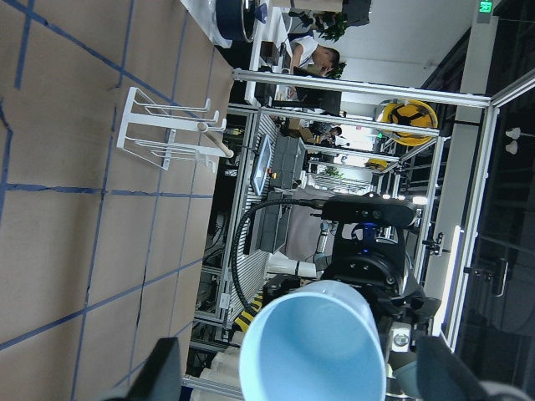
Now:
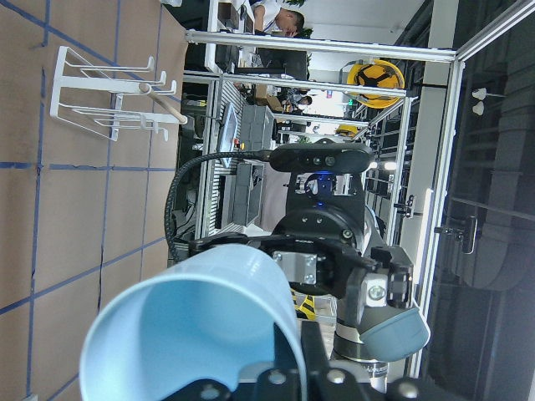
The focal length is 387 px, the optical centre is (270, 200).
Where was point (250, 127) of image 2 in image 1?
[282, 157]
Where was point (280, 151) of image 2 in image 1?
[332, 202]
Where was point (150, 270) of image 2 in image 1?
[184, 291]
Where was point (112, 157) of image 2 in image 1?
[162, 184]
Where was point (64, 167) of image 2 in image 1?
[123, 193]
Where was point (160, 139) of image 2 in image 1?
[203, 167]
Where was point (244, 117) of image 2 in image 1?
[277, 147]
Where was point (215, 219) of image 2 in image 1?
[244, 245]
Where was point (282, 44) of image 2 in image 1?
[319, 84]
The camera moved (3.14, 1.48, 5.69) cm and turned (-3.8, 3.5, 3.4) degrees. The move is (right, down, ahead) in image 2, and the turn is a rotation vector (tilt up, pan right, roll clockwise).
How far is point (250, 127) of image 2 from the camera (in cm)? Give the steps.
Same point in image 1: (282, 157)
Lens distortion: small
With the camera's turn undone = (282, 157) rotated by (3.8, -3.5, -3.4) degrees = (255, 131)
Disparity in x = 255 - 250 = 5 px, too small to triangulate
Depth ~ 234.4 cm
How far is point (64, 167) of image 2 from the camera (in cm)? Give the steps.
Same point in image 1: (123, 193)
Lens distortion: small
With the camera's turn undone = (123, 193) rotated by (3.8, -3.5, -3.4) degrees = (94, 176)
Disparity in x = 94 - 64 = 30 px
Pixels from centre = 94 - 270 = -176 px
Depth = (focal length * move right - pixels from centre * move ahead) / disparity = (387 * 3.14 - (-176) * 5.69) / 30 = (1215.18 - (-1001.44)) / 30 = 2216.62 / 30 = 73.9 cm
